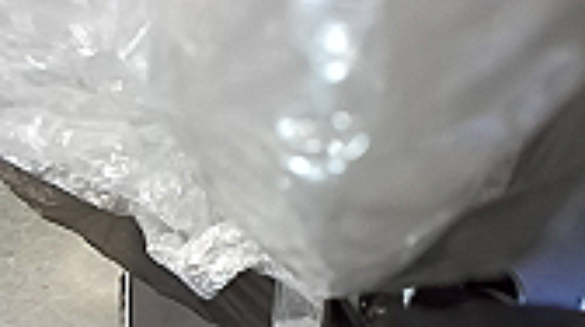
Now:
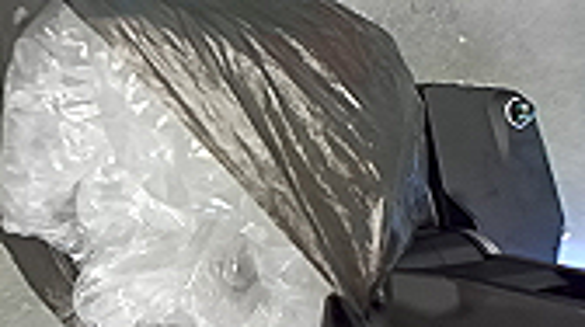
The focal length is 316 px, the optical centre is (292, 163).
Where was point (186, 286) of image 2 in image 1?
out of view
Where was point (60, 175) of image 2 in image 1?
out of view
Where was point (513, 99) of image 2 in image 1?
out of view
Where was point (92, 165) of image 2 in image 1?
out of view
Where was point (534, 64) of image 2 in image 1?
out of view
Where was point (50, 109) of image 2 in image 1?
out of view
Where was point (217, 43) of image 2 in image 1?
out of view
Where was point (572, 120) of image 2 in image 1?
out of view
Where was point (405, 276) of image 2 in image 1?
out of view
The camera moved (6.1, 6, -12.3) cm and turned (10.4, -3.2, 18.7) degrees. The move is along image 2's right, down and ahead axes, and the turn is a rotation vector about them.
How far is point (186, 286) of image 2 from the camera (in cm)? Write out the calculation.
Same point in image 1: out of view, so can't triangulate
Depth ≈ 14.9 cm
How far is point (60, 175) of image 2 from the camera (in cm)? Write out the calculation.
Same point in image 1: out of view, so can't triangulate
Depth ≈ 15.8 cm
